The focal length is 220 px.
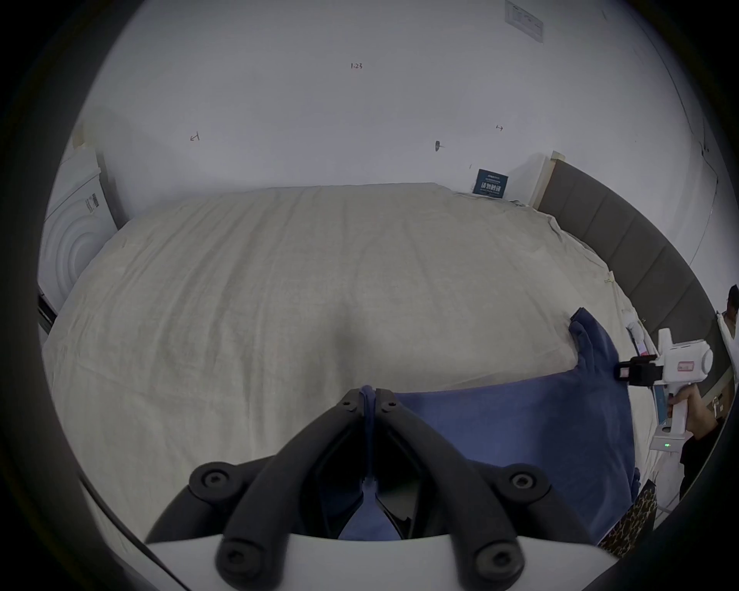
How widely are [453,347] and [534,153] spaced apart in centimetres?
107.4

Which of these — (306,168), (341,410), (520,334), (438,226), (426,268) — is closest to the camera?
(341,410)

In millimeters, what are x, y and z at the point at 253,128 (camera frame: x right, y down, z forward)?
(-428, -613, 566)

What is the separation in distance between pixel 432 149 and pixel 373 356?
0.822 m

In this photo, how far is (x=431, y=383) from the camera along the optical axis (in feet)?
0.830

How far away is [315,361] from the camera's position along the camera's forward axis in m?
0.260

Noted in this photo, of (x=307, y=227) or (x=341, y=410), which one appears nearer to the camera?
(x=341, y=410)

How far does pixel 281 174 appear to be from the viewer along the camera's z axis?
2.361 feet

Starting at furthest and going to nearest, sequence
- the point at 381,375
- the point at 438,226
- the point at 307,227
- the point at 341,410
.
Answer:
the point at 438,226, the point at 307,227, the point at 381,375, the point at 341,410

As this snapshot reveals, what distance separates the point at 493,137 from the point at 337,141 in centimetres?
64.8

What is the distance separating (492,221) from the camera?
60.6 cm

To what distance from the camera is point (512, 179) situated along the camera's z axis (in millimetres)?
801

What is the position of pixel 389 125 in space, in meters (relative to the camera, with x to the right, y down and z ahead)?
(0.072, -0.623, 0.637)

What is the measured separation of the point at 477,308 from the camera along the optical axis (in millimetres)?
343

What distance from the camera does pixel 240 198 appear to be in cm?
62.3

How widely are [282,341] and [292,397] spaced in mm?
79

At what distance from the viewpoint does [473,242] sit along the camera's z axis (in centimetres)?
49.1

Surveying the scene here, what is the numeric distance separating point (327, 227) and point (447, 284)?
0.295 m

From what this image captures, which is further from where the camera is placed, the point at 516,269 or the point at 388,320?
the point at 516,269

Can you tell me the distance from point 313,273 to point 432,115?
75.6cm

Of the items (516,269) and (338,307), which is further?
(516,269)

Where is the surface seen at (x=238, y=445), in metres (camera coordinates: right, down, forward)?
(-0.147, 0.166, 0.176)

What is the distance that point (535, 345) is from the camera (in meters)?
0.297
